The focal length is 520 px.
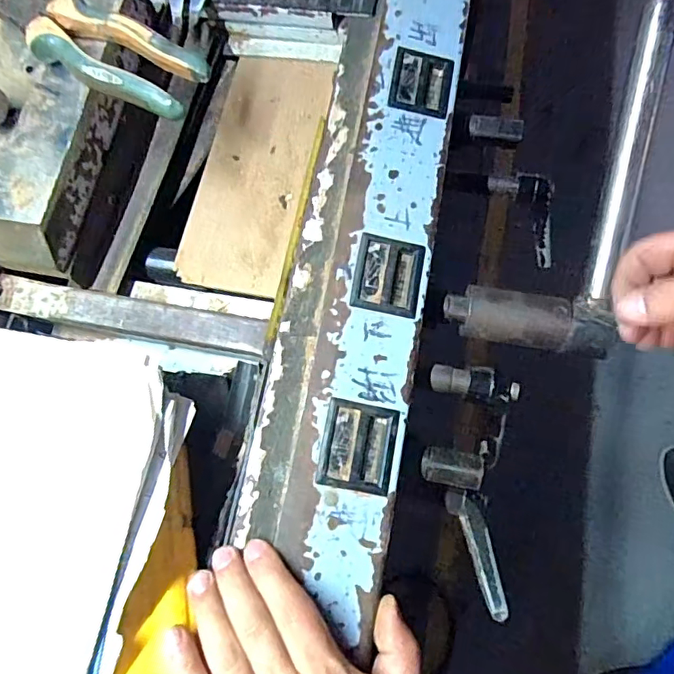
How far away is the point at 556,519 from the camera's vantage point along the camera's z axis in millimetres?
1219

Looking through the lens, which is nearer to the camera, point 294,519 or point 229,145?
point 294,519

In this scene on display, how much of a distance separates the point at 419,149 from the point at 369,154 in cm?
4.0

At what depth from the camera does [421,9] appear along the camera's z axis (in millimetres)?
435

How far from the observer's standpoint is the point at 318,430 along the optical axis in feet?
1.148

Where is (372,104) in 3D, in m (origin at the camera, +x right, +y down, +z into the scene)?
(0.028, -0.184, 0.411)

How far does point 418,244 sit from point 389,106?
0.118 m

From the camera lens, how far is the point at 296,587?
1.037 ft

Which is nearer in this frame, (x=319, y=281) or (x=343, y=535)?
(x=343, y=535)

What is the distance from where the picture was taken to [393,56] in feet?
1.386

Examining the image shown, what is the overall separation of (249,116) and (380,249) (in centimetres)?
19.2

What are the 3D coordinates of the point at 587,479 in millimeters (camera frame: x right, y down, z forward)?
(564, 321, 1193)

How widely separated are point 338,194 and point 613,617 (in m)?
1.119

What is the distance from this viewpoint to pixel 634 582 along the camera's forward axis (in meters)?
1.107

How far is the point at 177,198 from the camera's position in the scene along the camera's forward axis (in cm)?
46.3

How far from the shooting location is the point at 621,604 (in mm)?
1097

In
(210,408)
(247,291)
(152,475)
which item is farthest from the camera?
(247,291)

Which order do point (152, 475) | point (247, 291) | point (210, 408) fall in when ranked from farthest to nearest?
point (247, 291)
point (210, 408)
point (152, 475)

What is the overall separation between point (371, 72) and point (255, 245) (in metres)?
0.169

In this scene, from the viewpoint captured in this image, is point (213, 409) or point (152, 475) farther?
point (213, 409)

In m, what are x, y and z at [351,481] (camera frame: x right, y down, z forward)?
(0.009, 0.094, 0.343)

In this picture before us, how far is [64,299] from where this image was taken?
40.3 cm

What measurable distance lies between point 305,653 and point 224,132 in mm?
402
